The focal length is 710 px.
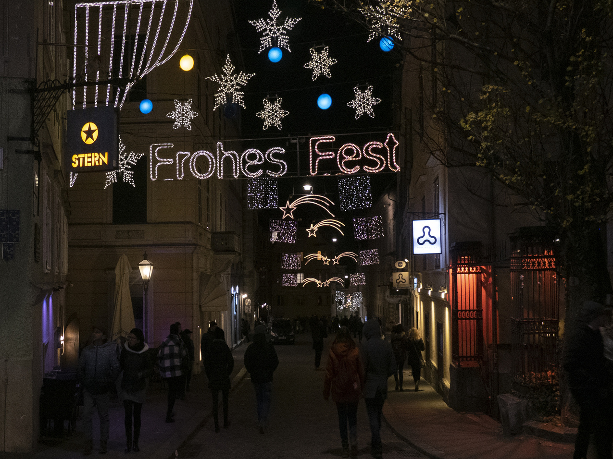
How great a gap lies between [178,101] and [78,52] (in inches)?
138

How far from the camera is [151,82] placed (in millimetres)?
24207

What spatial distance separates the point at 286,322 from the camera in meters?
47.0

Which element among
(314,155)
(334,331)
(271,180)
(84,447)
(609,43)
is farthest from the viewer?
(334,331)

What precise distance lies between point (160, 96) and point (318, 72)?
8.50 m

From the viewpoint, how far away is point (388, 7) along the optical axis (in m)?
10.8

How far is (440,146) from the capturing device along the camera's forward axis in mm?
13154

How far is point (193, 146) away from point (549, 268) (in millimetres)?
15224

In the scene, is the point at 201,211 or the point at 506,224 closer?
the point at 506,224

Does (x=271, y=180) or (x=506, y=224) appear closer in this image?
(x=506, y=224)

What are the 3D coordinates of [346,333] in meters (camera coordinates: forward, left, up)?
(10.20, -0.58, -1.51)

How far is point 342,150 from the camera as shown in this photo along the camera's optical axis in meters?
19.7

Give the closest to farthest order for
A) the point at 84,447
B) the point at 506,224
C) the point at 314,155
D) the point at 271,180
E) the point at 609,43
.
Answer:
the point at 84,447, the point at 609,43, the point at 506,224, the point at 314,155, the point at 271,180

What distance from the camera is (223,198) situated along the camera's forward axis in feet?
115

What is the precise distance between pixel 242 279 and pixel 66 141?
115 feet

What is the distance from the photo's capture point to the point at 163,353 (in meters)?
14.0

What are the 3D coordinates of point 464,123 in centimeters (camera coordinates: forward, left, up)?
(1073, -240, 161)

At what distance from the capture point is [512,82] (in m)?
10.8

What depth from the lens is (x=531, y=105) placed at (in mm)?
10255

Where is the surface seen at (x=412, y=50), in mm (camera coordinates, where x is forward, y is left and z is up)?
(21096, -3172, 5346)

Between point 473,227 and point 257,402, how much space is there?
644cm

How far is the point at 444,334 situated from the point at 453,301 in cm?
270
